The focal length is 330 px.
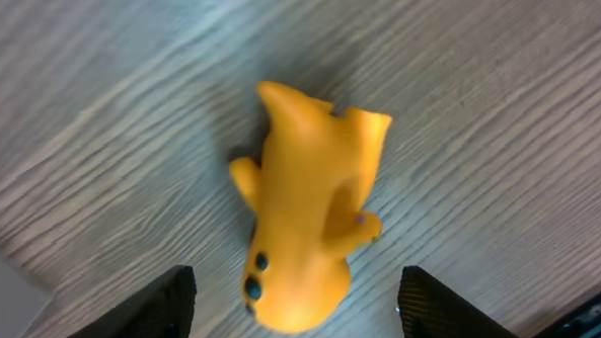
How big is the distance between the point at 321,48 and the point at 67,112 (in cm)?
15.6

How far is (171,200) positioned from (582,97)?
29.1 centimetres

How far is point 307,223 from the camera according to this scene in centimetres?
16.3

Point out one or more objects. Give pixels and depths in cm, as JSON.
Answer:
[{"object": "yellow toy", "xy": [309, 227], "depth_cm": 16.4}]

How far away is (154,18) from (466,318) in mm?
199

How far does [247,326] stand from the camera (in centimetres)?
25.1

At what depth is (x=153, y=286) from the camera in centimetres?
7.7

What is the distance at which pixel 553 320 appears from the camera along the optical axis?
0.966 feet

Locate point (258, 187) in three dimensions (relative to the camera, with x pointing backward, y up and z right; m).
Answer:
(-0.190, -0.011, -0.024)

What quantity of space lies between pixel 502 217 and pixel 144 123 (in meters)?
0.263

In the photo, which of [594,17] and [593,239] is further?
[593,239]

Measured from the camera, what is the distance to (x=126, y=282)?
22.6cm

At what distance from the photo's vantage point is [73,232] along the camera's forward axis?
8.27 inches

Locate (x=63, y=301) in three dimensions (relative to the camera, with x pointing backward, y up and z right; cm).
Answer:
(-22.3, -9.2, -16.5)

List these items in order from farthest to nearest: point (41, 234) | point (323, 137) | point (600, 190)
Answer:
1. point (600, 190)
2. point (41, 234)
3. point (323, 137)

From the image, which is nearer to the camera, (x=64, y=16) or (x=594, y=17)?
(x=64, y=16)

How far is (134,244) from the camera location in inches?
8.60

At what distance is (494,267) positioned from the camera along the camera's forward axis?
0.878 feet
